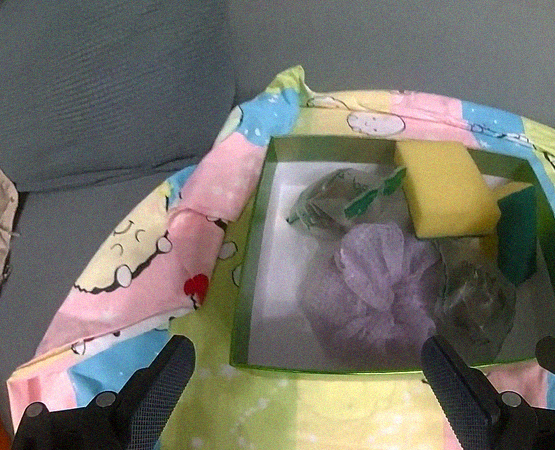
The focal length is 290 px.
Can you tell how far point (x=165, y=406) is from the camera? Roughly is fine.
77mm
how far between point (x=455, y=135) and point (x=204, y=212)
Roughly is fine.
348mm
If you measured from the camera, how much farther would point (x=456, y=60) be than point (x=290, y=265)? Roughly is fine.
78mm
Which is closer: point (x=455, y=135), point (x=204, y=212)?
Point (x=204, y=212)
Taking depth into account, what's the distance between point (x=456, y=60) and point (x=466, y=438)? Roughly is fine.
482mm
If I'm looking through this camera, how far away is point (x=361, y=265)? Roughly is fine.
187mm
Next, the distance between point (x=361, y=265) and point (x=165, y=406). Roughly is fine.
148mm
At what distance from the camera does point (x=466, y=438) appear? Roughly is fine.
55mm
